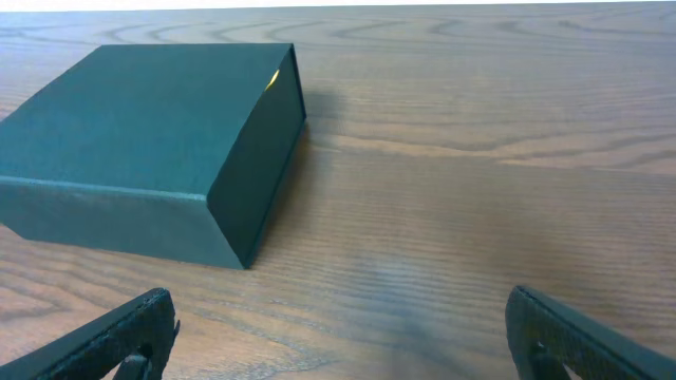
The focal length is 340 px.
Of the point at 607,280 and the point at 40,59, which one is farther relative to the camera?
the point at 40,59

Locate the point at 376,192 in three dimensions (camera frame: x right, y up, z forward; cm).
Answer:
(3.5, -0.4, 28.8)

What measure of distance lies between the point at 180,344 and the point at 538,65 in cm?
44.8

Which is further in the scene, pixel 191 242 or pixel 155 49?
pixel 155 49

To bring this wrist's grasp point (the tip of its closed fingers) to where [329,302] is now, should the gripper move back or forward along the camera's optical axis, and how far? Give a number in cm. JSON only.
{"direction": "forward", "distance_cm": 13.4}

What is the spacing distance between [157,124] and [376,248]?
178 mm

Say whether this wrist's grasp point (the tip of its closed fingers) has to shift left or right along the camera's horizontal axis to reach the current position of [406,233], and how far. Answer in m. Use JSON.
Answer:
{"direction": "right", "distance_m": 0.054}

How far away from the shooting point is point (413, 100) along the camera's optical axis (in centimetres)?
36.9

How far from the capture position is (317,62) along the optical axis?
441mm

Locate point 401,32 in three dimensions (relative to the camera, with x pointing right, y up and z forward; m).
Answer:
(0.094, 0.218, 0.477)

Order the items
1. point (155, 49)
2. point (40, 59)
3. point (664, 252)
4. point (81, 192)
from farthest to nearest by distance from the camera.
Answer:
point (40, 59), point (155, 49), point (664, 252), point (81, 192)

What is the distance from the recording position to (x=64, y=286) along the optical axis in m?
0.254

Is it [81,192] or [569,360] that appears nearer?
[569,360]

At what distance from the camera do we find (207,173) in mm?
199

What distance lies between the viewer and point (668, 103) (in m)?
0.330

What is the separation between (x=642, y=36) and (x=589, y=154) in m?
0.250

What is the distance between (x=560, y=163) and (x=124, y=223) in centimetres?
34.3

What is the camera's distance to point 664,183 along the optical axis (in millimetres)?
268

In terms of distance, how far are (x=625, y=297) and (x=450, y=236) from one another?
11.0 centimetres

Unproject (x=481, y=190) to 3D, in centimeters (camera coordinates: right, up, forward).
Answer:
(12.0, -0.2, 28.0)

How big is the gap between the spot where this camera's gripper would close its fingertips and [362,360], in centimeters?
12.9

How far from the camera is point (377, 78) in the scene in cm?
40.4

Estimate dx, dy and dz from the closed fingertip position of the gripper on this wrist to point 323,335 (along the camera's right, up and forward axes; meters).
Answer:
(-0.007, -0.057, 0.120)

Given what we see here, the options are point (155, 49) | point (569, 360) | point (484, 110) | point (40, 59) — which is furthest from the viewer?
point (40, 59)

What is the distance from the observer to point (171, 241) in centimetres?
23.4

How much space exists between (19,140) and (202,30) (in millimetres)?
377

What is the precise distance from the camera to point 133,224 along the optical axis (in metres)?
0.225
